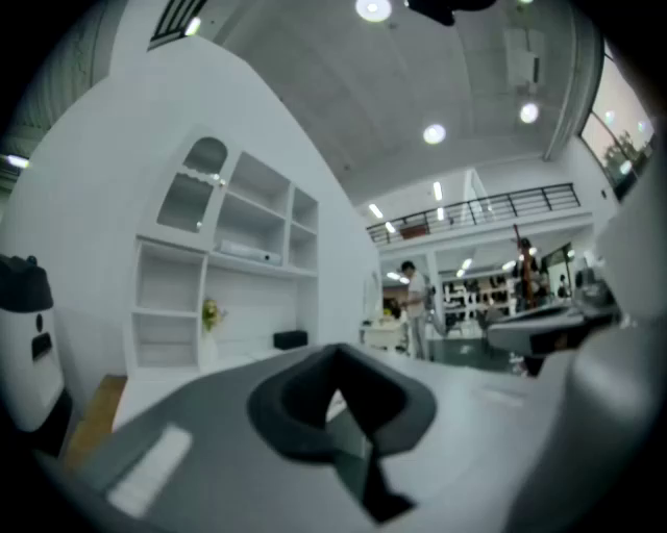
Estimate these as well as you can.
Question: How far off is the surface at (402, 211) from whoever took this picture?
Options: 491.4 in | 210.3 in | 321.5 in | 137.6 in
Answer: 210.3 in

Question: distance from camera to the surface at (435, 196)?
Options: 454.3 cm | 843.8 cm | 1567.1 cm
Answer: 454.3 cm

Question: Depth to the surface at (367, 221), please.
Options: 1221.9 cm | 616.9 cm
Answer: 616.9 cm

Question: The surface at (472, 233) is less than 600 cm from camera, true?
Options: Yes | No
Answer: Yes

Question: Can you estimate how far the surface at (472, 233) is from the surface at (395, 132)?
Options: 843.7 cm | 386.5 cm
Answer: 386.5 cm

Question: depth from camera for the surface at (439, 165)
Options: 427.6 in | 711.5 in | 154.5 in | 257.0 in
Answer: 154.5 in

